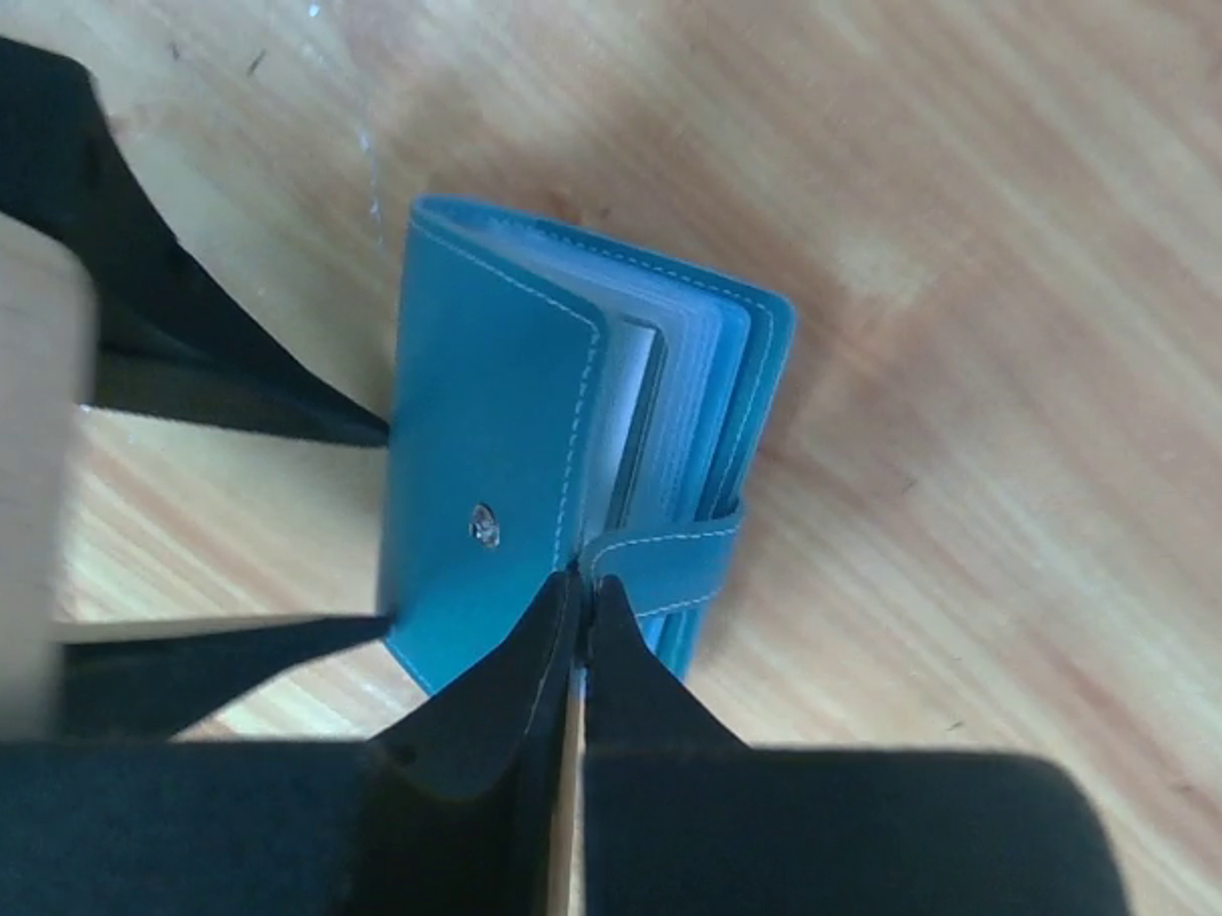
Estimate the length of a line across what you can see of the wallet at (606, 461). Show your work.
True size ≈ 7.6 cm
Opposite edges: (389, 438), (746, 476)
Apparent size = √((746 − 389)² + (476 − 438)²) = 359 px
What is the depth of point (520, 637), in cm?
11.1
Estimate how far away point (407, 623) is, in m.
0.196
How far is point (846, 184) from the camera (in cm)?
17.1
